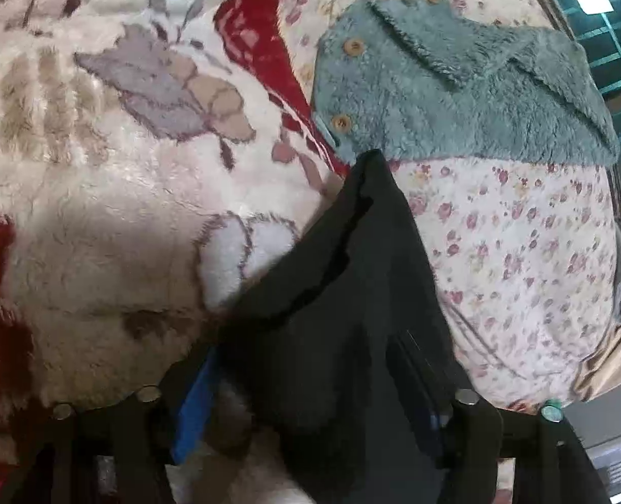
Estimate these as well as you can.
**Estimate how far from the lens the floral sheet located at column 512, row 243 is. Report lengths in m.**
approx. 0.508 m

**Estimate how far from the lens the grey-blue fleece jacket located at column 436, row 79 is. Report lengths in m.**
approx. 0.386 m

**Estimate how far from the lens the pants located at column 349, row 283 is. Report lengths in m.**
approx. 0.144 m

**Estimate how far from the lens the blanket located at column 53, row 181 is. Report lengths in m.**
approx. 0.079 m

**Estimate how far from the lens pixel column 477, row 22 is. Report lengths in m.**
approx. 0.352 m

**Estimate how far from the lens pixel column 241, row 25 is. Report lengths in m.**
approx. 0.277 m

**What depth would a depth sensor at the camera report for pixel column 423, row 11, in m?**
approx. 0.343 m

